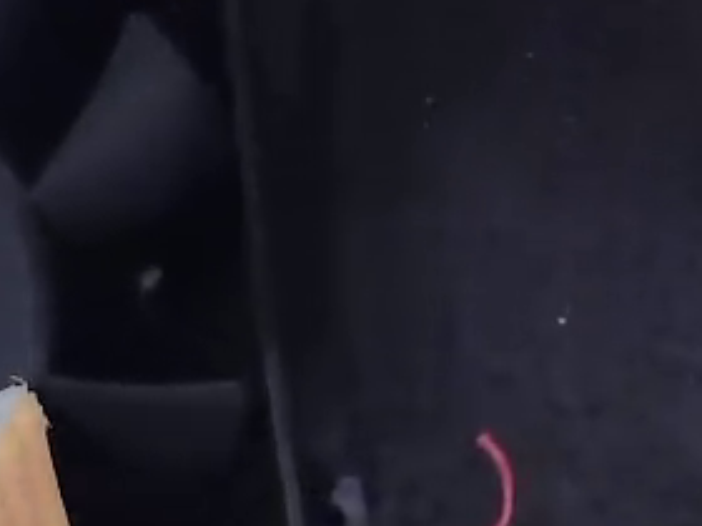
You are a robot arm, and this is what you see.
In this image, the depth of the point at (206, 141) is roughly 5 inches.
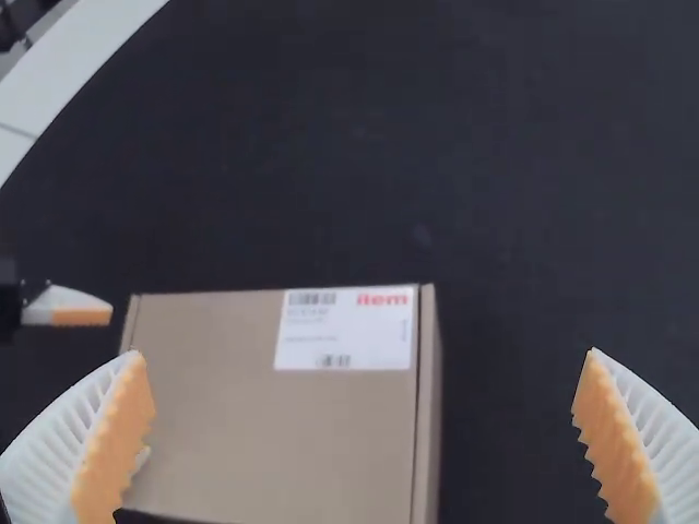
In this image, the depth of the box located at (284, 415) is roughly 11 inches.
